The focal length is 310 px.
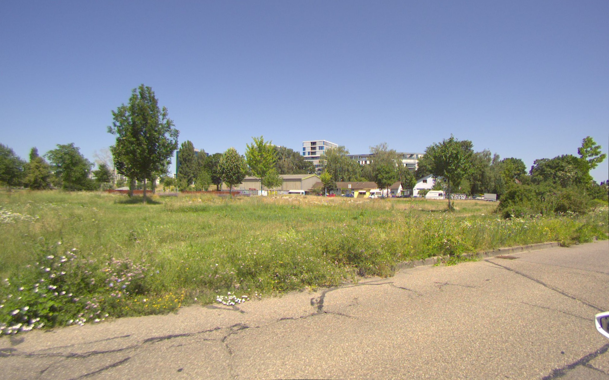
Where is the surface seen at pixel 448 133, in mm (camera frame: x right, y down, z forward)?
(10297, -4150, 22793)

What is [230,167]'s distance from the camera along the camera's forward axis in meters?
47.3

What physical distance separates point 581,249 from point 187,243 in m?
10.5

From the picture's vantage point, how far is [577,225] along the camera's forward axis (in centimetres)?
1117

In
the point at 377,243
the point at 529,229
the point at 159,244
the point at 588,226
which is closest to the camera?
the point at 377,243

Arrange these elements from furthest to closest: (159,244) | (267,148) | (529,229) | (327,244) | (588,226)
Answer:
(267,148) → (588,226) → (529,229) → (159,244) → (327,244)

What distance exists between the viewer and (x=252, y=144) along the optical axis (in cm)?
3409

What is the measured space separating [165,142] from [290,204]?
1317cm

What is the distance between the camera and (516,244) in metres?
9.14

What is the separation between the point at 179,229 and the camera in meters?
9.32

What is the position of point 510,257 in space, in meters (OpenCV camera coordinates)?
(4.89, 1.50, 7.51)

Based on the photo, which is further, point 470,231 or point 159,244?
point 470,231

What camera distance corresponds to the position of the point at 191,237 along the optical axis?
24.2 ft

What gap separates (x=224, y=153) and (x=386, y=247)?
44.0 metres

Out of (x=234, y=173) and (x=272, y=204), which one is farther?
(x=234, y=173)

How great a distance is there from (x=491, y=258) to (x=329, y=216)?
7.98 m

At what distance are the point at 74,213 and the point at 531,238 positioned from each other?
16.6m

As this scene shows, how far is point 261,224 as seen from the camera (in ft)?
38.3

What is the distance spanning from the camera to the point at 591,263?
679 cm

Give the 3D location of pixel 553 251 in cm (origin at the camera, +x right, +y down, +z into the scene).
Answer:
(661, 152, 836)

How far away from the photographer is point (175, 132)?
2701 cm

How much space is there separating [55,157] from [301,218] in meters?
46.0

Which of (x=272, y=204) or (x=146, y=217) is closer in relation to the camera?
(x=146, y=217)
